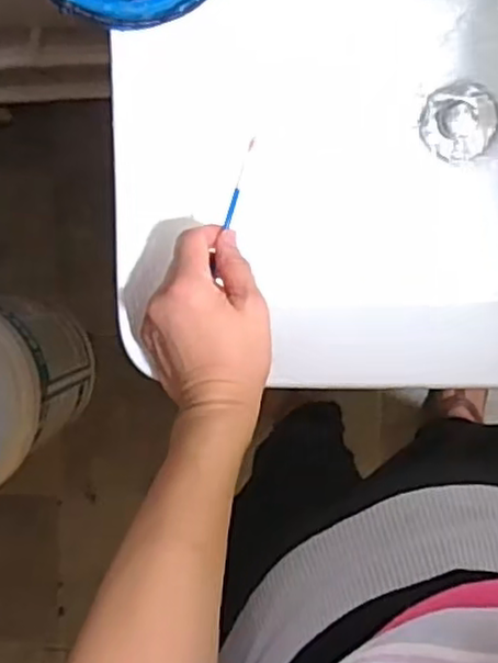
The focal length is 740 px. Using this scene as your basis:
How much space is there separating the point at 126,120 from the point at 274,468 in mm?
433

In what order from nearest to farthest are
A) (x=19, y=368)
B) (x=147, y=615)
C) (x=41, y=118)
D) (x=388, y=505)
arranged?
1. (x=147, y=615)
2. (x=388, y=505)
3. (x=19, y=368)
4. (x=41, y=118)

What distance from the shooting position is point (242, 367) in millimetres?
457

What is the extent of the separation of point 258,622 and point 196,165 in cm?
30.9

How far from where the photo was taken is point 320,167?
1.837 ft

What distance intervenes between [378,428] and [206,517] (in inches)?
37.21

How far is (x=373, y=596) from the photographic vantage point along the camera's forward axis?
375mm

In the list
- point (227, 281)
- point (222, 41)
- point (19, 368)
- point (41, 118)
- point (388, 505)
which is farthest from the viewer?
point (41, 118)

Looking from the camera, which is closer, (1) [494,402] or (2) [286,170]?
(2) [286,170]

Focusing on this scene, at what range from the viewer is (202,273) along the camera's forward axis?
0.454 meters

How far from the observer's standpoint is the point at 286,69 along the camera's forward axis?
21.45 inches

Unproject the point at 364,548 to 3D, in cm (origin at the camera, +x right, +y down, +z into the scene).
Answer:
(6.3, 11.6, 40.3)

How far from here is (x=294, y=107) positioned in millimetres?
551

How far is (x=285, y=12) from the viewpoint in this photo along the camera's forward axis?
538mm

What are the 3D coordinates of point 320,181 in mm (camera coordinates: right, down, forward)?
(55, -115, 562)

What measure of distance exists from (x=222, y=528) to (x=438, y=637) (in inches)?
5.83

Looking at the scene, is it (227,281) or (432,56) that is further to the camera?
(432,56)

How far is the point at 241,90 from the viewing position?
541 millimetres

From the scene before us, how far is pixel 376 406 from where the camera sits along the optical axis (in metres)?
1.313

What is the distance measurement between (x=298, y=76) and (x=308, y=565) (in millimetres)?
347

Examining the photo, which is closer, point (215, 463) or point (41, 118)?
point (215, 463)

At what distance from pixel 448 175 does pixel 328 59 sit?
12.6cm

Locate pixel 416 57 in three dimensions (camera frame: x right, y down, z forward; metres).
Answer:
(0.127, -0.208, 0.549)
